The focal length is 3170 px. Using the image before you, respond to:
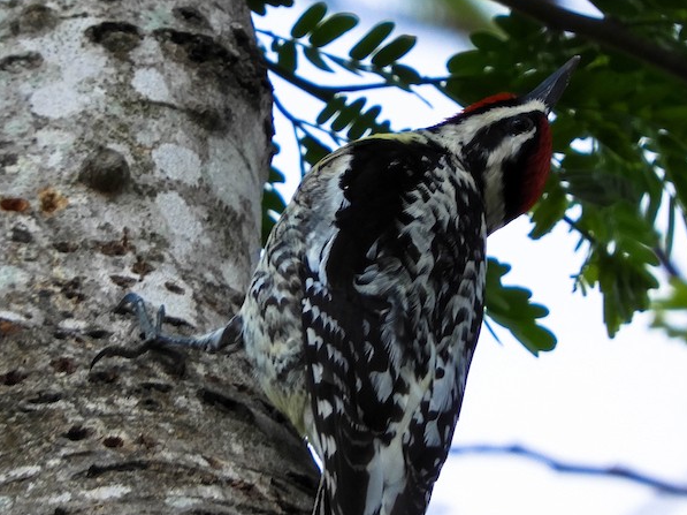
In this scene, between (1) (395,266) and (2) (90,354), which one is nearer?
(2) (90,354)

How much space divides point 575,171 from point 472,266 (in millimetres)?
449

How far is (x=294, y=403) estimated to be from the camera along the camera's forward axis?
4675 millimetres

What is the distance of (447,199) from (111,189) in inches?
67.0

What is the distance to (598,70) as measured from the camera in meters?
6.29

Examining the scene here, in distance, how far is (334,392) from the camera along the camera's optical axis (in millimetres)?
4918

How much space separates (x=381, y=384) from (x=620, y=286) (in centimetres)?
118

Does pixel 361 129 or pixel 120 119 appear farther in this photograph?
pixel 361 129

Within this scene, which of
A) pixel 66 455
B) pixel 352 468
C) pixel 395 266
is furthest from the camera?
pixel 395 266

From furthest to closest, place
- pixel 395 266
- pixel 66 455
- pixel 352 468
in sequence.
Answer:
pixel 395 266, pixel 352 468, pixel 66 455

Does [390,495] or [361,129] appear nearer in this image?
[390,495]

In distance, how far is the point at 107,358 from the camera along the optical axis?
402 cm

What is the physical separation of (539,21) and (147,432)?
8.95ft

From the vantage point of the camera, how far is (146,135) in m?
4.83

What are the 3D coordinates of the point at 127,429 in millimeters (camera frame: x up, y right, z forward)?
(-208, -262, 3851)

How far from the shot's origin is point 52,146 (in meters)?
4.67

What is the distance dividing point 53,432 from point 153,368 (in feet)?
1.01

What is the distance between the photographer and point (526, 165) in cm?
671

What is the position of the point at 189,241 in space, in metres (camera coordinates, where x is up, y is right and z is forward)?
(0.02, -0.23, 4.72)

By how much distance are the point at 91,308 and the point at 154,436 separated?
0.41 m

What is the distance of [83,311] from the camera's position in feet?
13.8

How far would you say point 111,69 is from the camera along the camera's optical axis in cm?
495

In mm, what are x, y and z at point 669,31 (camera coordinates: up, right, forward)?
(449, 648, 6317)
